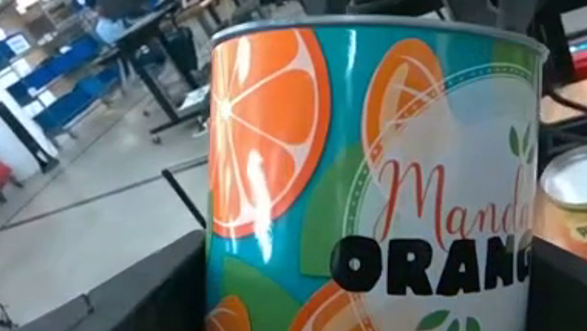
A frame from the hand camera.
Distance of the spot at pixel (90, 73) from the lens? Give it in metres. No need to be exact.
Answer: Approx. 5.5 metres
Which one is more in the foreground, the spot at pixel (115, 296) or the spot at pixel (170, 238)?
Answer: The spot at pixel (115, 296)
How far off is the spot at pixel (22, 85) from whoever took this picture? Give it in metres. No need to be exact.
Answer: Approx. 5.2 metres
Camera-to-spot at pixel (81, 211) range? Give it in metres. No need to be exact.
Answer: Approx. 4.0 metres
